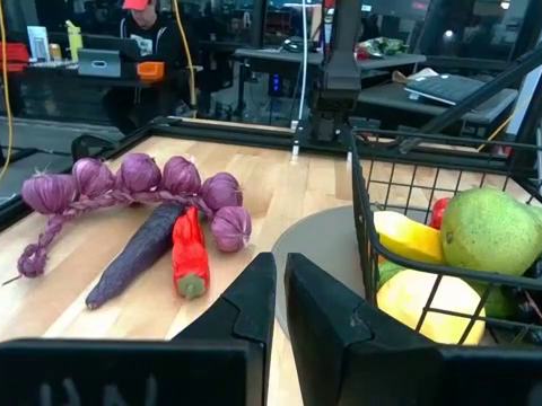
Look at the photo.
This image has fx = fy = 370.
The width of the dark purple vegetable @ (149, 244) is 3 centimeters.
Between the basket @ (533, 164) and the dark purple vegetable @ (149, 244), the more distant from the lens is the basket.
